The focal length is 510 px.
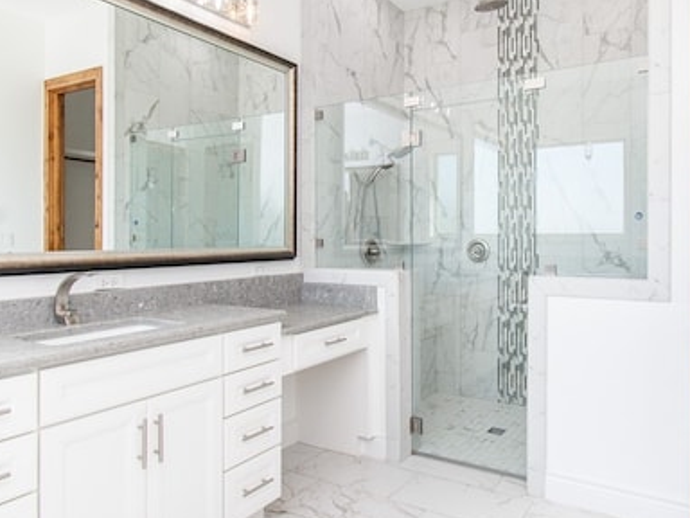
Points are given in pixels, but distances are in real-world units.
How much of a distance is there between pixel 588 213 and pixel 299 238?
1.63m

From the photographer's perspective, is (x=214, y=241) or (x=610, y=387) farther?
(x=214, y=241)

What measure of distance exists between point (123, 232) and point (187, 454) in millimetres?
955

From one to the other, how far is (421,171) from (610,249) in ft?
4.01

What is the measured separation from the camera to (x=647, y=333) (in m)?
1.96

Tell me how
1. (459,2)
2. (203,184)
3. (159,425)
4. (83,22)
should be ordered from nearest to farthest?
(159,425)
(83,22)
(203,184)
(459,2)

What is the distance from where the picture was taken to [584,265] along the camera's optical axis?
2.30 meters

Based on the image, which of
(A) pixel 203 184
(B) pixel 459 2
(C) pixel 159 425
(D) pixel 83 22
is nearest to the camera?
(C) pixel 159 425

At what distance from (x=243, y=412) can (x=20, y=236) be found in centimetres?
101

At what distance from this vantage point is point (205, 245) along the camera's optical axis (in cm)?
262

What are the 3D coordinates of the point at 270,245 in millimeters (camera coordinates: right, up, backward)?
(-392, 82, -2926)

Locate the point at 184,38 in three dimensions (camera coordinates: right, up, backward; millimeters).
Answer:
(-736, 1041, -2490)

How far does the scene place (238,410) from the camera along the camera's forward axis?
2.04m

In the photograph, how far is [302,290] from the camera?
3.09 m

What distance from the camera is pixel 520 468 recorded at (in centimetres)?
257

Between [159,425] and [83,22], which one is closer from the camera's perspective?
[159,425]

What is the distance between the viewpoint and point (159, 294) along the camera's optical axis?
2401 mm

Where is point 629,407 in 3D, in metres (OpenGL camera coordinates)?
(1.20, -0.62, -2.03)

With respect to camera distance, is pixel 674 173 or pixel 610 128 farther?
pixel 610 128

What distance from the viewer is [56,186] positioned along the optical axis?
82.5 inches

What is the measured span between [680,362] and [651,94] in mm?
1091

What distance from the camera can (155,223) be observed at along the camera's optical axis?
94.8 inches

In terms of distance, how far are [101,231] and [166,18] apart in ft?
3.26
